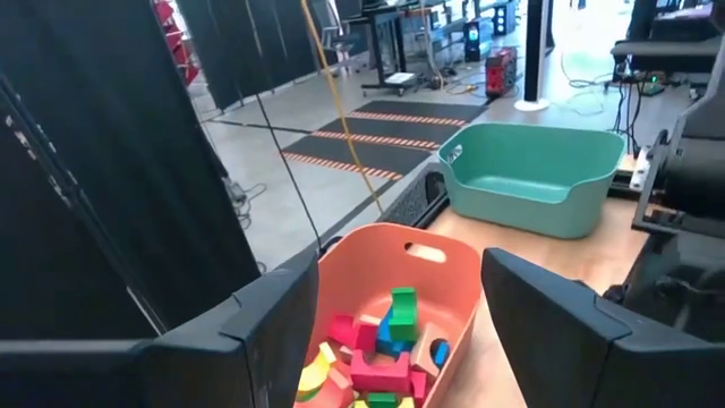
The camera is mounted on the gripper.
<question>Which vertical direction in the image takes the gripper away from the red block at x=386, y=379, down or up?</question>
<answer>up</answer>
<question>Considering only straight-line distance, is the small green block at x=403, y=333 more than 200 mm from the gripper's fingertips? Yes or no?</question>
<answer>yes</answer>
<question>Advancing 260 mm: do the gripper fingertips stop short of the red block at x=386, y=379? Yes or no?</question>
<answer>no</answer>
